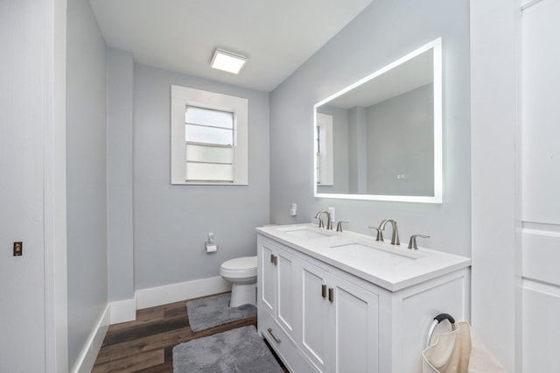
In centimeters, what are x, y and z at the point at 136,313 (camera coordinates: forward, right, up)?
(224, -145, -129)

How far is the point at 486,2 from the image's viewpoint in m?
1.00

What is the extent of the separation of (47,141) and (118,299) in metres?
1.73

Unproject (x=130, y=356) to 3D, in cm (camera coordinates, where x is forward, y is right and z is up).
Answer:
(164, -111, -126)

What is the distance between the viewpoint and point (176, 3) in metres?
1.59

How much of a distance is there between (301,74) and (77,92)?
1.90 m

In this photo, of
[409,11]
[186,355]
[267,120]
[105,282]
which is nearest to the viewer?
[409,11]

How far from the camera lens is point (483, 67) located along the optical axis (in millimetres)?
1027

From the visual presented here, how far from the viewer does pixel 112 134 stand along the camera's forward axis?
6.88 feet

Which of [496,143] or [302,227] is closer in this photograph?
[496,143]

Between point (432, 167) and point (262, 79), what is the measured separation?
215 centimetres

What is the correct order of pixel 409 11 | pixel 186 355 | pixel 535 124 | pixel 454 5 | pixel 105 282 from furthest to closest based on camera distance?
pixel 105 282
pixel 186 355
pixel 409 11
pixel 454 5
pixel 535 124

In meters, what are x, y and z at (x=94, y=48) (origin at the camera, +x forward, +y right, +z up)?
(1.72, -1.44, 1.07)

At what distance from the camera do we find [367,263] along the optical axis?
3.31 ft

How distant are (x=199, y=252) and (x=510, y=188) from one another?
2683mm

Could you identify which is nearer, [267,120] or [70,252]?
[70,252]

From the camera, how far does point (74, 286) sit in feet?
4.26

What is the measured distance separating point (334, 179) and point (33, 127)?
6.21ft

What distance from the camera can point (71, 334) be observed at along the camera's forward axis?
1.25 meters

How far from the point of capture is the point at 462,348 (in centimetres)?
95

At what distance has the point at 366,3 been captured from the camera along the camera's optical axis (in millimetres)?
1591

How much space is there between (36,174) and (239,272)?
5.35ft

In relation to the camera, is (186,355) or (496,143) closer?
(496,143)
